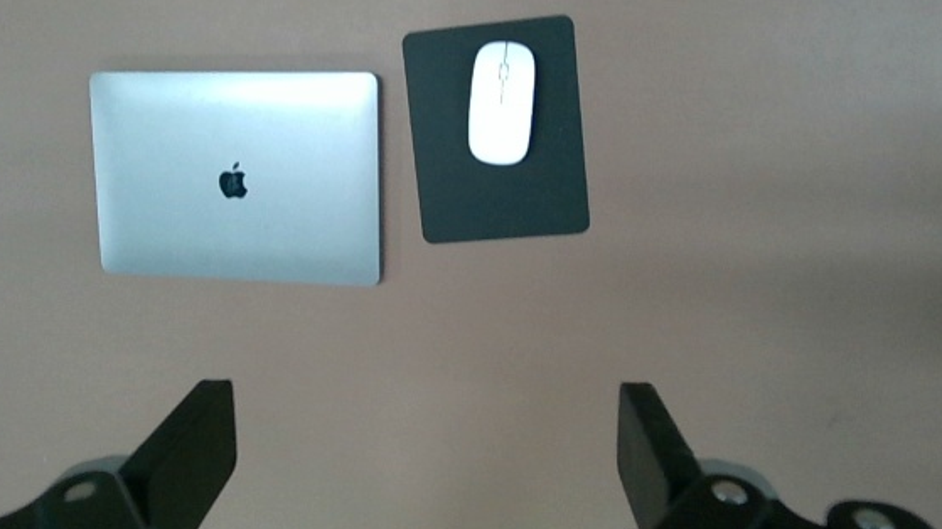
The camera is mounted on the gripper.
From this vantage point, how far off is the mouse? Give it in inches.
23.7 inches
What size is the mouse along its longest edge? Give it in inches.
4.6 inches
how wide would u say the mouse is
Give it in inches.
2.3 inches
